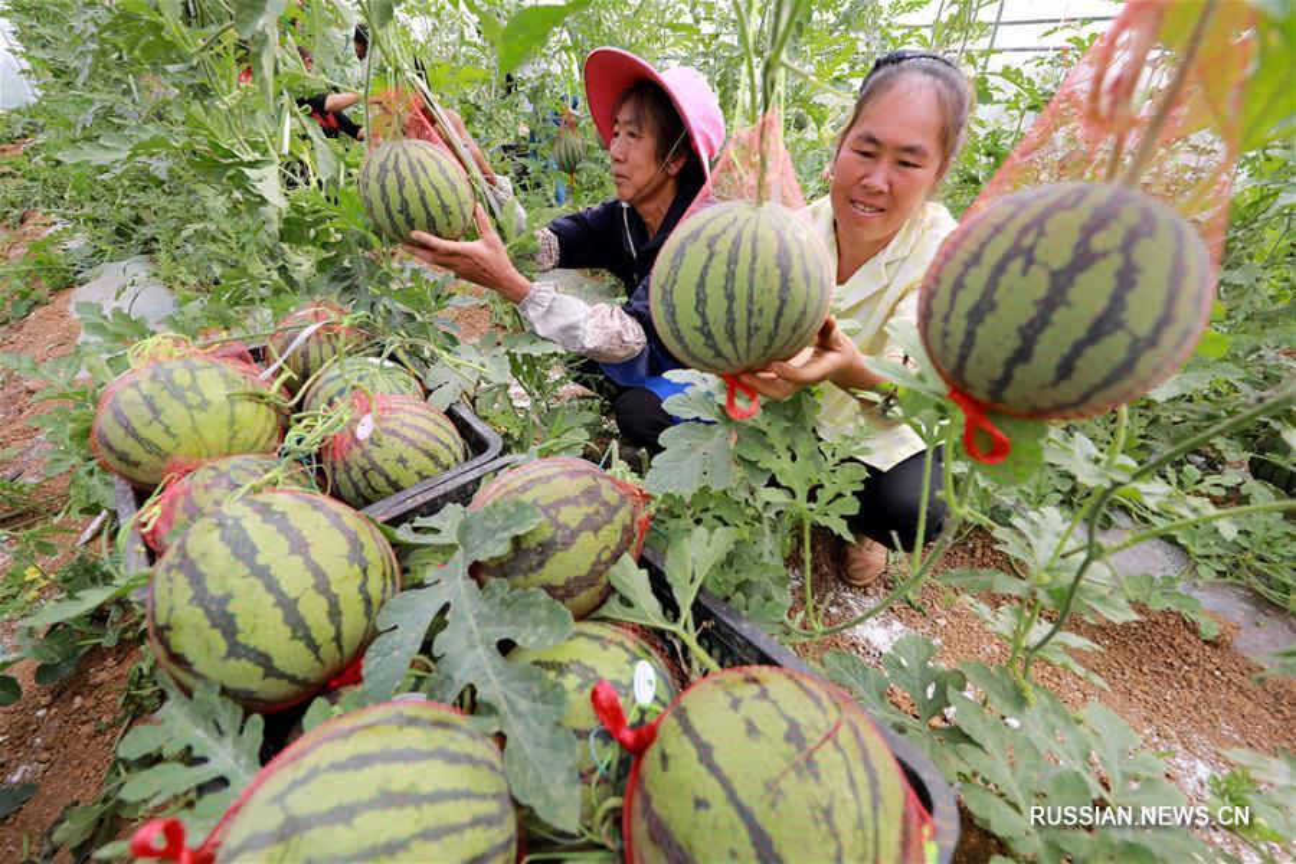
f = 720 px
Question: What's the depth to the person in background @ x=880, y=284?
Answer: 46.2 in

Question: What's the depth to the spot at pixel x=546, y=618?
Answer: 24.8 in

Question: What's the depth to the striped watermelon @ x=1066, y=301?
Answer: 18.4 in

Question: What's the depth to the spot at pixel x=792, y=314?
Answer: 26.6 in

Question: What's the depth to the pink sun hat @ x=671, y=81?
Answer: 49.5 in

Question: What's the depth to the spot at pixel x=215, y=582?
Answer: 24.8 in

